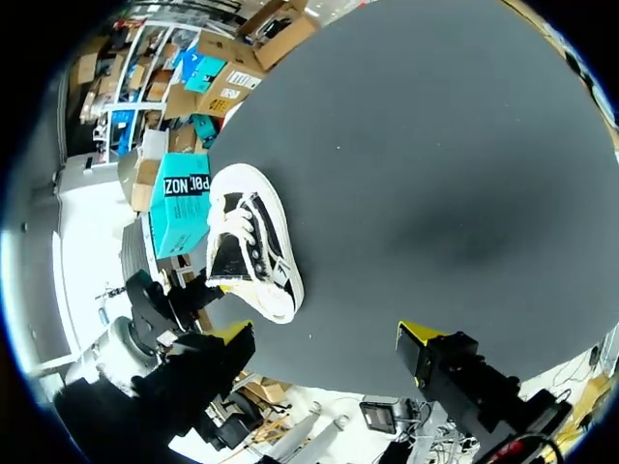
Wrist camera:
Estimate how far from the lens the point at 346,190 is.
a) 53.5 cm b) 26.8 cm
b) 26.8 cm
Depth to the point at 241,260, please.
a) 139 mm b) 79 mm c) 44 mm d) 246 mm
d) 246 mm
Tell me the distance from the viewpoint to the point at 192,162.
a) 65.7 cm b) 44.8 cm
b) 44.8 cm
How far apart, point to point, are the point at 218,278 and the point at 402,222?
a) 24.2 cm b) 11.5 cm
a) 24.2 cm
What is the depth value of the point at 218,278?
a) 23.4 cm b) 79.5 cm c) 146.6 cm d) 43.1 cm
a) 23.4 cm
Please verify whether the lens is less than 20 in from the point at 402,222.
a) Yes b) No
a) Yes
